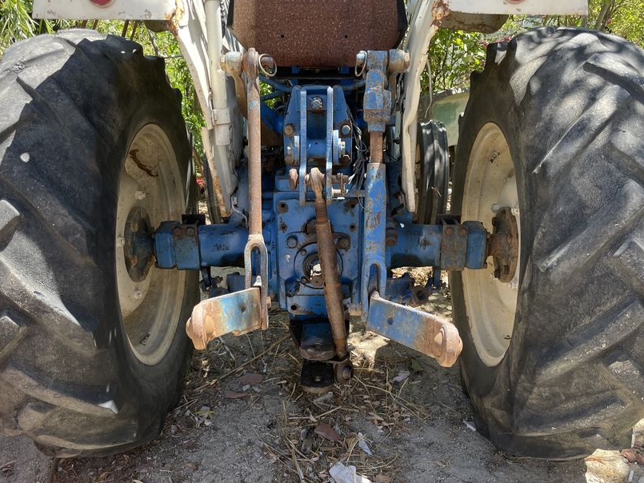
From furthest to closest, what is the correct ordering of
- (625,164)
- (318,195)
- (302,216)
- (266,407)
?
(266,407), (302,216), (318,195), (625,164)

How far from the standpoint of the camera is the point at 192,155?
2807 millimetres

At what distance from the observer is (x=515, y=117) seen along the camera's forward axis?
1839mm

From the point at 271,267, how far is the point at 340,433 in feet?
2.47

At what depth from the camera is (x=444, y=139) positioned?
12.1ft

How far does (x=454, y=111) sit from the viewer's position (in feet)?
15.3

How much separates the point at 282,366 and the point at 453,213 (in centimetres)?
110

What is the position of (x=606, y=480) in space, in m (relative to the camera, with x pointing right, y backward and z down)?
(1.03, -2.11, 0.87)

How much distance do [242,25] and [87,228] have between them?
1.10 metres

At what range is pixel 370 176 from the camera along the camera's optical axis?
1.84 m

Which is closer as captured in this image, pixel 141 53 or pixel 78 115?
pixel 78 115

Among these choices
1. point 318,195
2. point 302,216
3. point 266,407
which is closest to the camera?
point 318,195

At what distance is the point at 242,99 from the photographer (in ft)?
7.17

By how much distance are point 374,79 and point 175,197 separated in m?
1.27

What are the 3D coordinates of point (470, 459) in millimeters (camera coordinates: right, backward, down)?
(563, -2201, 825)

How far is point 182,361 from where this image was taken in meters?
2.54

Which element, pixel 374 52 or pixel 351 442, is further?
pixel 351 442

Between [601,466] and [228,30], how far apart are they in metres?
2.33

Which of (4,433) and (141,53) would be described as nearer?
(4,433)

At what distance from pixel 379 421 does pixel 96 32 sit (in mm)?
1861

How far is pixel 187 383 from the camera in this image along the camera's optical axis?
2.70 metres

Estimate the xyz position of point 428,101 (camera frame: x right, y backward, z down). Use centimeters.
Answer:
(91, -505, -120)

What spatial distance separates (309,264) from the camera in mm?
2133
